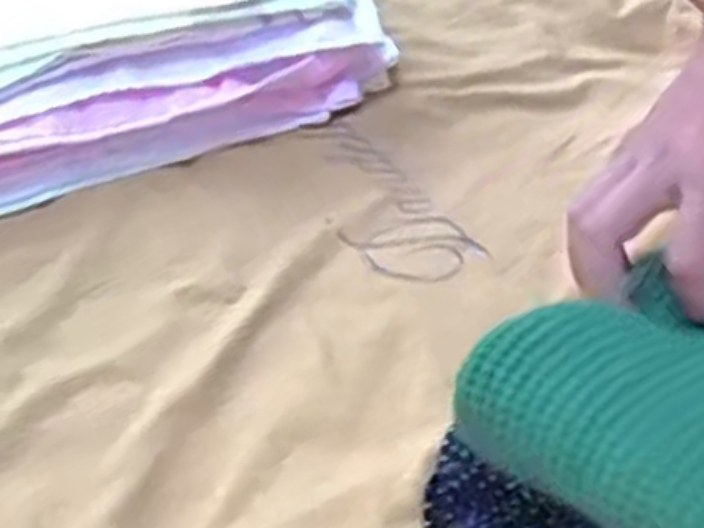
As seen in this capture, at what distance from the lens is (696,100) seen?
1.692ft

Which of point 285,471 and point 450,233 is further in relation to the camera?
point 450,233

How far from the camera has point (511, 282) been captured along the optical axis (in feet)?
1.942

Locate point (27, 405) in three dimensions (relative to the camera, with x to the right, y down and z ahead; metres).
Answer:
(-0.164, 0.072, 0.543)

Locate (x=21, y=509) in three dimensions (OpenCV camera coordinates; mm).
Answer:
(-154, 114, 498)

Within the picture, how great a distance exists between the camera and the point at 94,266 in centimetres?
61.6

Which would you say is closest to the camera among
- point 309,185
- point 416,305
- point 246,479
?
point 246,479

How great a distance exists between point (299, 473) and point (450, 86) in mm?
309

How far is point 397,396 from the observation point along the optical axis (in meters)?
0.552

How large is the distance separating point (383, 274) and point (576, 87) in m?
0.198

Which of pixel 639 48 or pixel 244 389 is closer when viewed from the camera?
pixel 244 389

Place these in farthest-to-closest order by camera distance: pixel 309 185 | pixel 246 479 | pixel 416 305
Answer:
pixel 309 185 > pixel 416 305 > pixel 246 479

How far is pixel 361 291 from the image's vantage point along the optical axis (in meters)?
0.603

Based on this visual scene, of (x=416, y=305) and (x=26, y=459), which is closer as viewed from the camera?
(x=26, y=459)

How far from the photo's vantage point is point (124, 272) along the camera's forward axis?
24.04 inches

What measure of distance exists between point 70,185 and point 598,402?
356 mm

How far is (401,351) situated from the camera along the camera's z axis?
22.45 inches

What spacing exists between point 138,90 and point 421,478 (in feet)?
0.980

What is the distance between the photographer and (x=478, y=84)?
719mm

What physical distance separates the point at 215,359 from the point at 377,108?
226 millimetres

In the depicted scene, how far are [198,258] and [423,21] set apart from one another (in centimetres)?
26.3

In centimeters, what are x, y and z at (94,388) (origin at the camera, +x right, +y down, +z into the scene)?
(-13.2, 6.3, 55.0)

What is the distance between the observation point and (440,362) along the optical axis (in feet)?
1.852
